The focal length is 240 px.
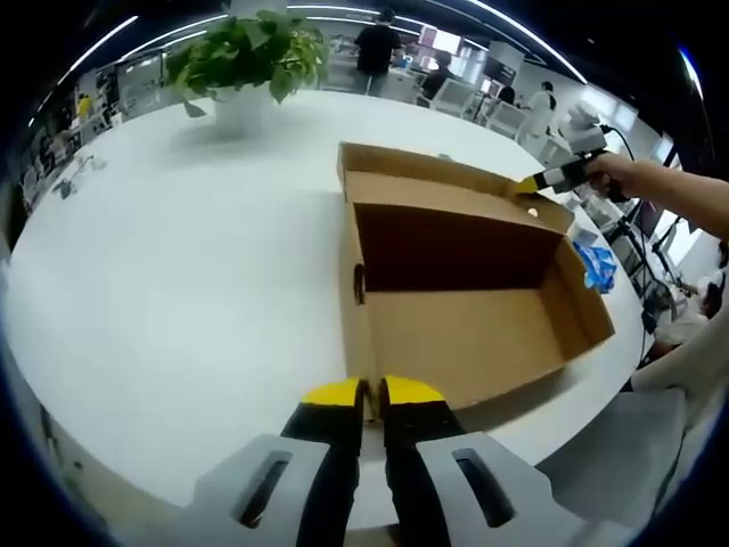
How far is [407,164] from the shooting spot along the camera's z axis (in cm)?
30.2

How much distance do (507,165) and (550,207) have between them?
0.475m

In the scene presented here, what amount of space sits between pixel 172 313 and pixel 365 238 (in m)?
0.206

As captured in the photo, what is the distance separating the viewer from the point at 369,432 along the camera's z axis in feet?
0.529

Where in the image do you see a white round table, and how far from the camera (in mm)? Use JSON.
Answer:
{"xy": [171, 285], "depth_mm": 191}

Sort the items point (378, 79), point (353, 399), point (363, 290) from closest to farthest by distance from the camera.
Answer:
1. point (353, 399)
2. point (363, 290)
3. point (378, 79)

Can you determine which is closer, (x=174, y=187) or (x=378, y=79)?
(x=174, y=187)

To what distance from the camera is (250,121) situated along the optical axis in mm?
393

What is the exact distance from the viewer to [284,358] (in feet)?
0.601

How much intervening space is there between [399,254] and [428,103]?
264.2 centimetres

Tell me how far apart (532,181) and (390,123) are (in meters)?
0.470

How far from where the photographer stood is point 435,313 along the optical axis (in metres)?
0.224

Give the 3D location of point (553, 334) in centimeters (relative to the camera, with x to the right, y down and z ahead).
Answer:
(22.7, 7.9, 23.4)

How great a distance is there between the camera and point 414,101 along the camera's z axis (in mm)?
2283

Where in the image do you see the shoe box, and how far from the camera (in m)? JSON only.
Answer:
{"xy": [467, 308], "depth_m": 0.235}

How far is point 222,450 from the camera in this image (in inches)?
4.76

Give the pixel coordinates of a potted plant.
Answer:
(245, 57)

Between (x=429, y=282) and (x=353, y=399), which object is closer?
(x=353, y=399)

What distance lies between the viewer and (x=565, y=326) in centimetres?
22.8

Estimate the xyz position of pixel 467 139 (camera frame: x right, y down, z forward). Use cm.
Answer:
(32.5, -45.5, 69.6)
